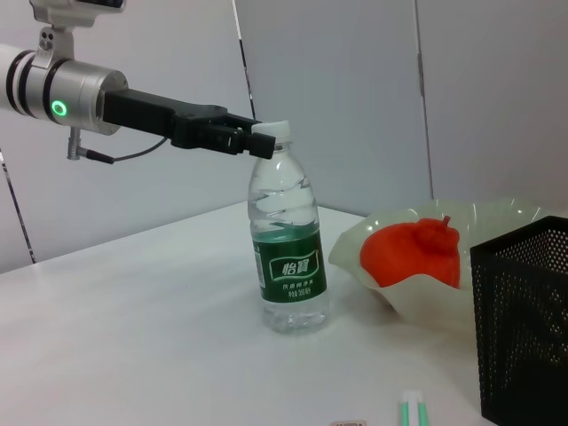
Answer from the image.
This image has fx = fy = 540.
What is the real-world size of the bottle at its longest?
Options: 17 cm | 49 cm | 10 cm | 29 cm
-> 17 cm
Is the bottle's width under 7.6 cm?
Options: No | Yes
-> Yes
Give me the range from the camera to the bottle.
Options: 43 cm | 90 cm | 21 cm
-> 43 cm
